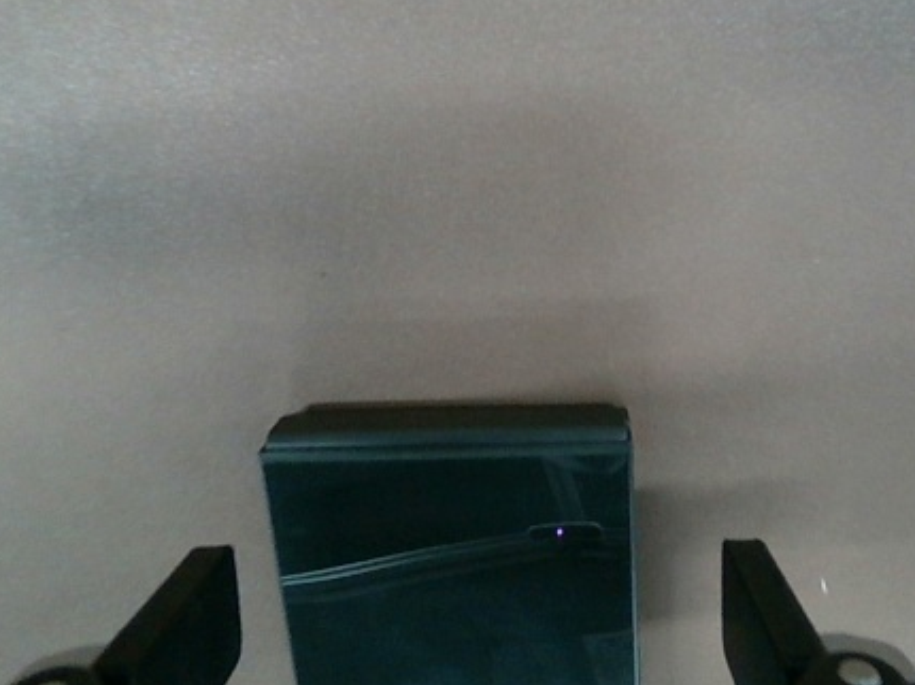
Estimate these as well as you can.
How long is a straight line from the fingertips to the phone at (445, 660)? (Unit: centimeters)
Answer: 2.0 centimeters
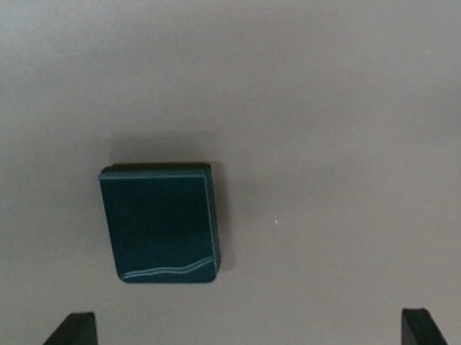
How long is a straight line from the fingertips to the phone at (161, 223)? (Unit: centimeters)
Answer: 18.6 centimeters
